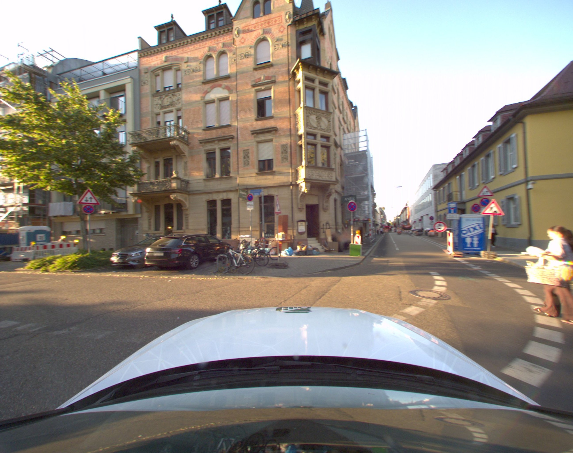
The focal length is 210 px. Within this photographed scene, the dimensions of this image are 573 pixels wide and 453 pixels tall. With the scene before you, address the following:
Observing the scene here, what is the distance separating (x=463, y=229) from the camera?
39.9 ft

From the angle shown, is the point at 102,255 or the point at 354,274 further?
the point at 102,255

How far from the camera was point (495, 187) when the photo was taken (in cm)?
1601

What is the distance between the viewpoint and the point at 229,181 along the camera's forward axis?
15.5m

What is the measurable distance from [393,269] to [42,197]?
2980 centimetres

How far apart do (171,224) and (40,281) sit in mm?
9783

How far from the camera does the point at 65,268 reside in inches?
384

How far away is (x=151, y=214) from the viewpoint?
1724cm

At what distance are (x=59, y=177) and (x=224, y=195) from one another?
319 inches

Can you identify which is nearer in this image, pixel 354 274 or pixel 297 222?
pixel 354 274

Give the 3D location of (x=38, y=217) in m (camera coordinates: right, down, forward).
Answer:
(-22.74, -0.66, 19.35)

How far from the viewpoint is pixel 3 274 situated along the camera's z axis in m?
9.48

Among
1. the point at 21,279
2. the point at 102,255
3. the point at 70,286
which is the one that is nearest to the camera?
the point at 70,286

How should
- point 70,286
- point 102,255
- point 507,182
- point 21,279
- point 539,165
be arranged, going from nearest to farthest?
point 70,286 → point 21,279 → point 102,255 → point 539,165 → point 507,182

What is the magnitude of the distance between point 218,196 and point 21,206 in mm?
18313

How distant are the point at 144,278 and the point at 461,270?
11.4m

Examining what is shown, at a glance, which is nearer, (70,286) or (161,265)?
(70,286)

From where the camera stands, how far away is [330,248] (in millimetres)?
14527

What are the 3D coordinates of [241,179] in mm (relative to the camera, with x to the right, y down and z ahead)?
(-3437, -3219, 15128)

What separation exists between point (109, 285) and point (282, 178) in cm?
1040

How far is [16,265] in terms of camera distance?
1254 cm

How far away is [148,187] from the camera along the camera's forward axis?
1596cm

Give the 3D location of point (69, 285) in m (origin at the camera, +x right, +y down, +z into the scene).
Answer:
(-7.21, 1.93, 6.98)
